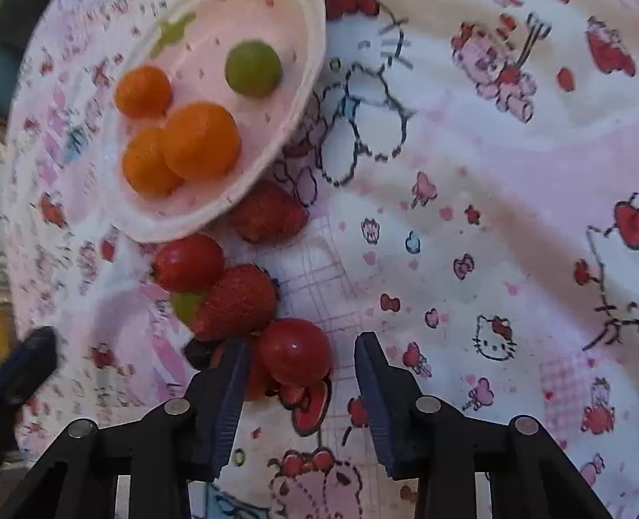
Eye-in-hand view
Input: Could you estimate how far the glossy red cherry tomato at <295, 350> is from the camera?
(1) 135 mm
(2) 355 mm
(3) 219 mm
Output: (1)
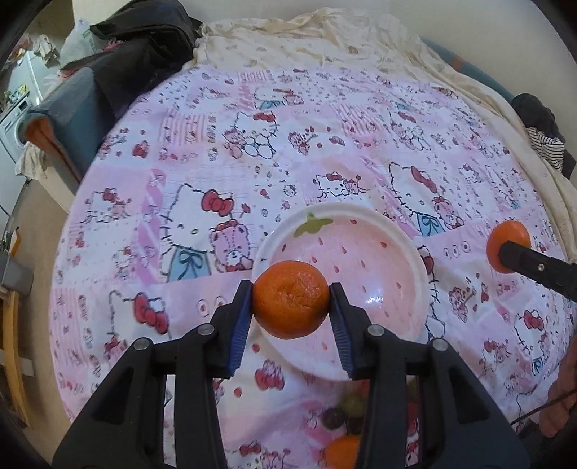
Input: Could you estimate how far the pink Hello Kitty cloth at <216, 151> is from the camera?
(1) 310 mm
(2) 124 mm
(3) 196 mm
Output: (1)
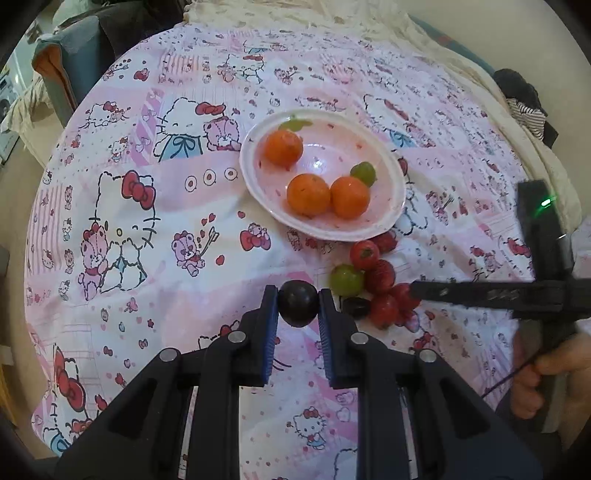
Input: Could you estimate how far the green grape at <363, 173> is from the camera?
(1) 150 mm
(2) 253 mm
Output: (2)
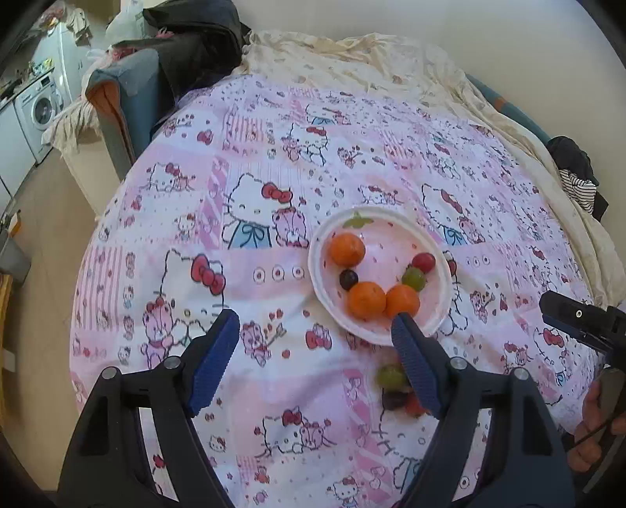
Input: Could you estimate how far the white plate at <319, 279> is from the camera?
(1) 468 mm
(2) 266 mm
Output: (2)
